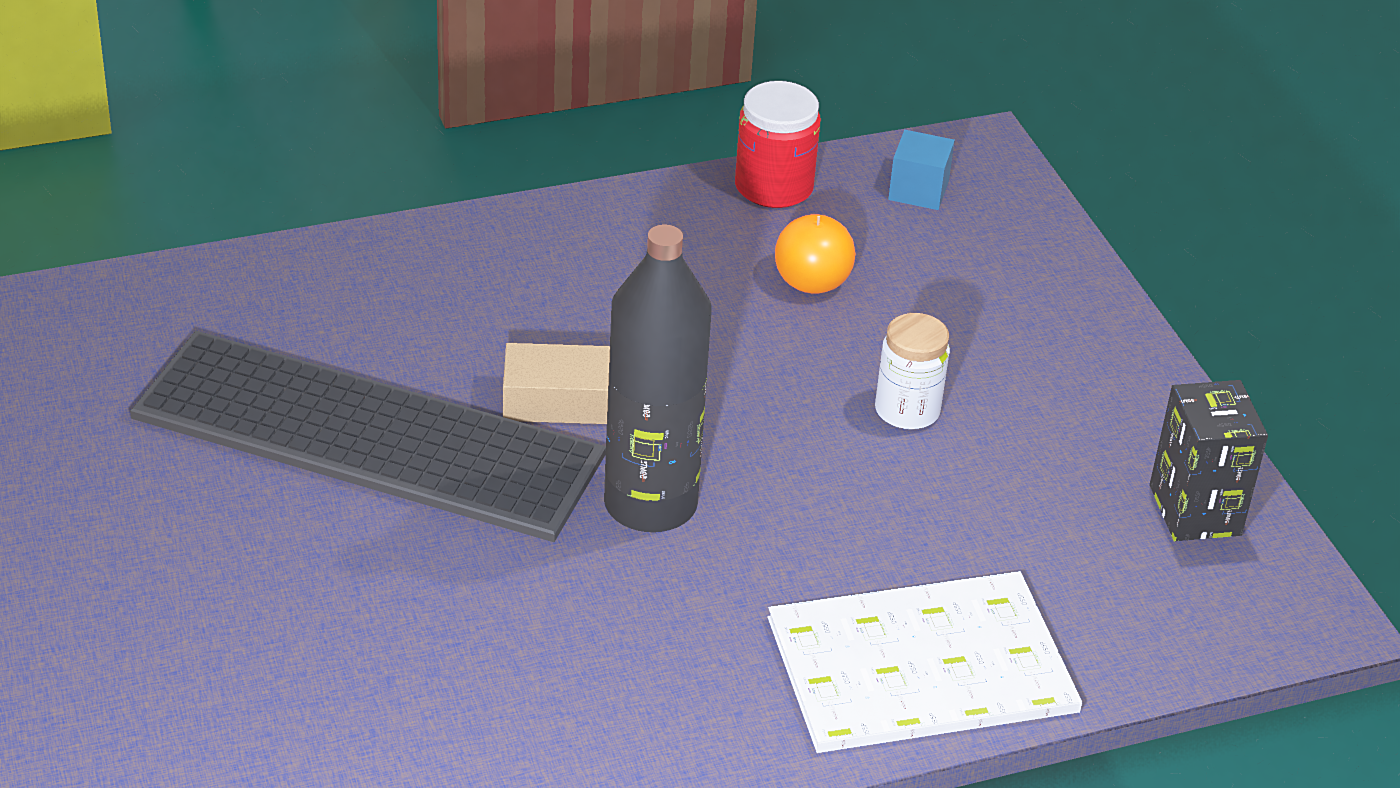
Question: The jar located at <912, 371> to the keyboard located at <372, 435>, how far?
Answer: Around 0.51 meters

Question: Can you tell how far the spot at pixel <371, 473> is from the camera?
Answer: Around 2.41 meters

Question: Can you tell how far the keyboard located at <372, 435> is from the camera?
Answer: Around 2.45 meters

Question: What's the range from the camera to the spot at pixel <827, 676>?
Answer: Around 2.25 meters

